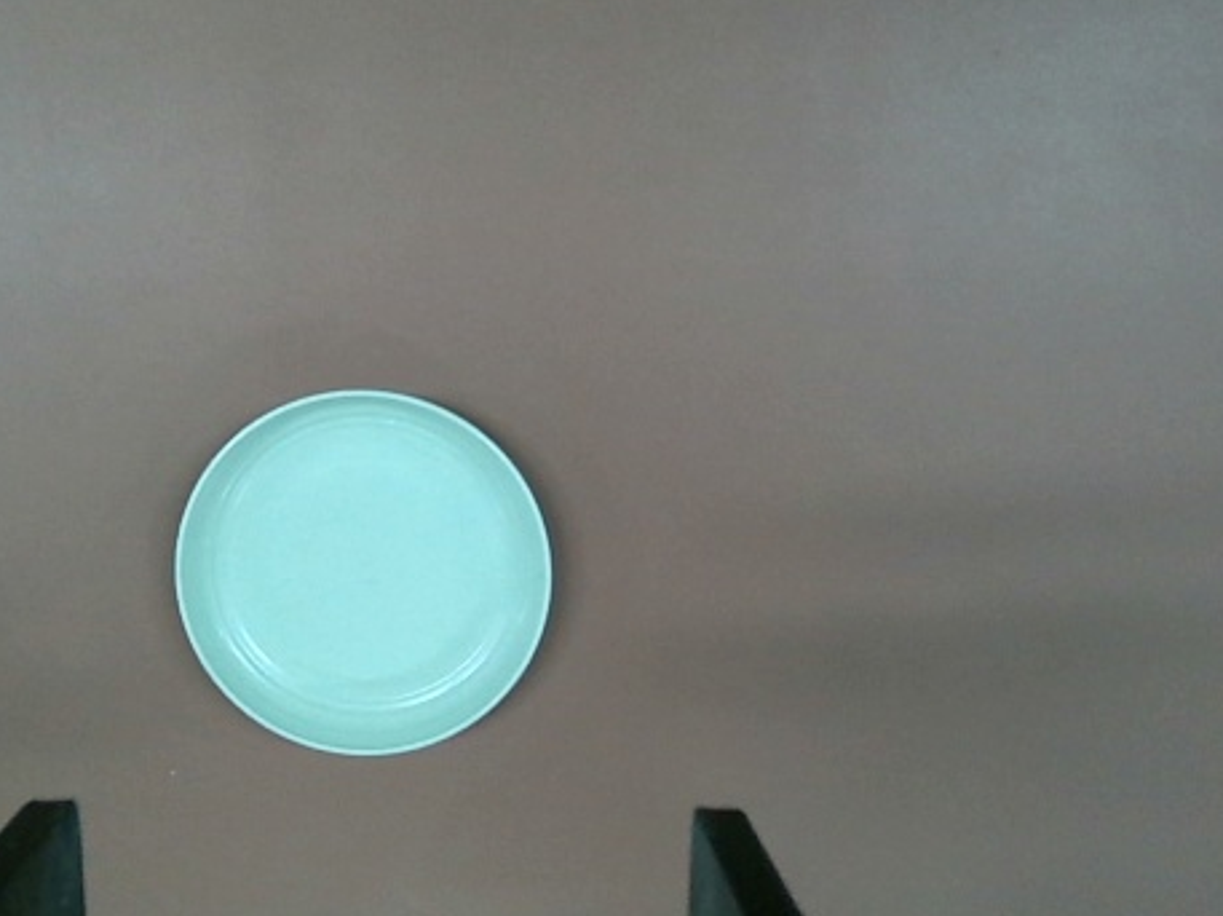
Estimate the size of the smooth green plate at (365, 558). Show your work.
Actual span ≈ 19.9 cm
Opposite edges: (175, 573), (549, 573)
Apparent span = 549 - 175 = 374 px
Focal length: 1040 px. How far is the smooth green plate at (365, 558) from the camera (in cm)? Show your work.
Depth = focal length × actual span / apparent span = 1040 × 19.9 / 374 = 55.3 cm
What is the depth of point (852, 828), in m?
0.583
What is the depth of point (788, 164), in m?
0.531
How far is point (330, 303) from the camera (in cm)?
54.9
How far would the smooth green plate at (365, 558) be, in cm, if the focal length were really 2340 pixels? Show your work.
Depth = focal length × actual span / apparent span = 2340 × 19.9 / 374 = 124.5 cm
